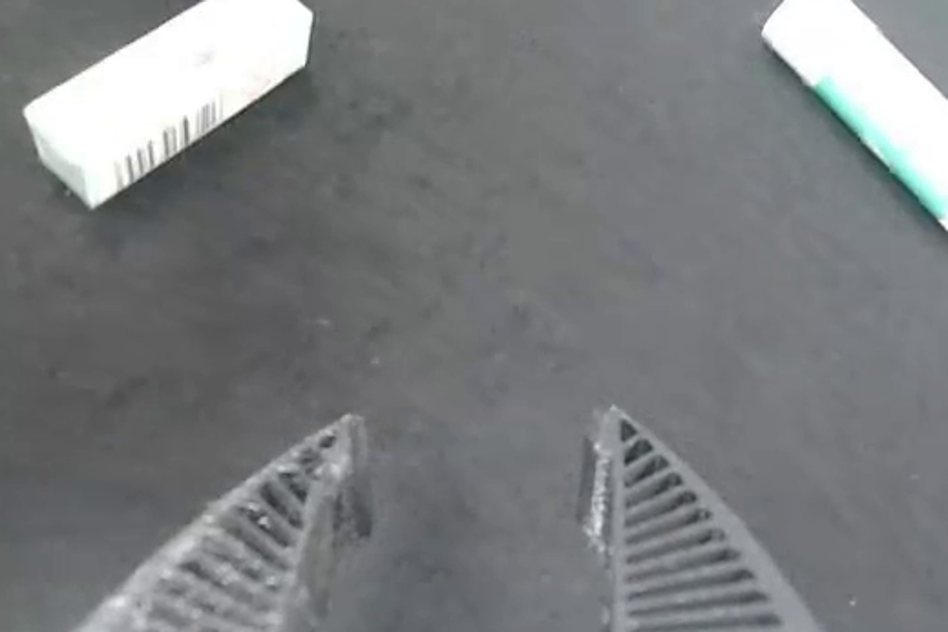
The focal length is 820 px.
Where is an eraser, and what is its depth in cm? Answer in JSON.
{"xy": [172, 88], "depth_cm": 16.0}
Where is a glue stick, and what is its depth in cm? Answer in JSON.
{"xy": [899, 114], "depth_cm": 20.9}
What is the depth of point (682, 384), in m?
0.17
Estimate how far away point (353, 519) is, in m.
0.13
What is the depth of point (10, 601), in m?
0.13
